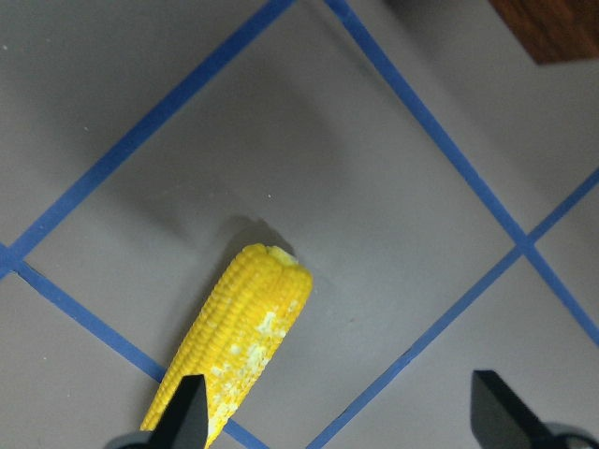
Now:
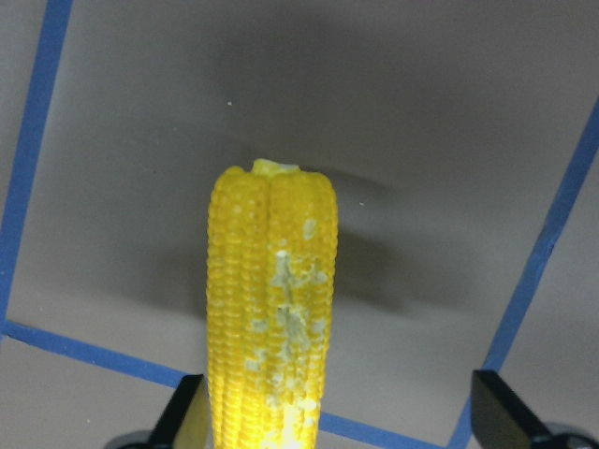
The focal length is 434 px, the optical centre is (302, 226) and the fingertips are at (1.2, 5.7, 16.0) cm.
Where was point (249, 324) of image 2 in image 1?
[228, 347]
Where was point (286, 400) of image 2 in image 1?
[225, 400]
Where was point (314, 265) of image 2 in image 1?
[283, 326]
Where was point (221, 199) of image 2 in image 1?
[248, 264]
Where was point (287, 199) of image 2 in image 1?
[289, 284]
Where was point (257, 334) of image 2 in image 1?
[230, 354]
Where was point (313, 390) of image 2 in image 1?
[240, 399]
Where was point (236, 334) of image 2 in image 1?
[215, 348]
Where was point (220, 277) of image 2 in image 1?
[223, 309]
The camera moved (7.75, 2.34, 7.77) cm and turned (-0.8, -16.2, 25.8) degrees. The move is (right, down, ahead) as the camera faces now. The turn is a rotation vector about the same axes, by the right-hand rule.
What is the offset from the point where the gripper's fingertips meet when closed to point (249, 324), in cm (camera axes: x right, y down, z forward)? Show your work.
Same point in image 1: (228, 347)
Lens distortion: small
Without the rotation = (228, 347) rotated by (0.8, 16.2, -25.8) degrees = (407, 335)
Disparity in x = 407 − 249 = 158 px
Pixels from centre = 407 − 302 = 105 px
Depth = (focal length × move right − pixels from centre × move ahead) ÷ disparity = (434 × 7.75 − 105 × 7.77) ÷ 158 = (3363.5 − 815.85) ÷ 158 = 2547.65 ÷ 158 = 16.1 cm
Right of the camera = (x − centre x) × depth ÷ focal length = (249 − 302) × 16.1 ÷ 434 = -2.0 cm
Down from the camera = (y − centre y) × depth ÷ focal length = (324 − 226) × 16.1 ÷ 434 = 3.6 cm
Offset = (right, down, depth) − fingertips = (-2.0, 3.6, 16.1) − (1.2, 5.7, 16.0) = (-3.2, -2.1, 0.1) cm
Between the fingers? no
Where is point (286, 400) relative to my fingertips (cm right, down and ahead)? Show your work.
Same point in image 1: (225, 400)
Lens distortion: small
Without the rotation = (225, 400) rotated by (0.8, 16.2, -25.8) degrees = (428, 385)
Disparity in x = 428 − 286 = 142 px
Pixels from centre = 428 − 302 = 126 px
Depth = (focal length × move right − pixels from centre × move ahead) ÷ disparity = (434 × 7.75 − 126 × 7.77) ÷ 142 = (3363.5 − 979.02) ÷ 142 = 2384.48 ÷ 142 = 16.8 cm
Right of the camera = (x − centre x) × depth ÷ focal length = (286 − 302) × 16.8 ÷ 434 = -0.6 cm
Down from the camera = (y − centre y) × depth ÷ focal length = (400 − 226) × 16.8 ÷ 434 = 6.7 cm
Offset = (right, down, depth) − fingertips = (-0.6, 6.7, 16.8) − (1.2, 5.7, 16.0) = (-1.8, 1.0, 0.8) cm
Between the fingers? maybe
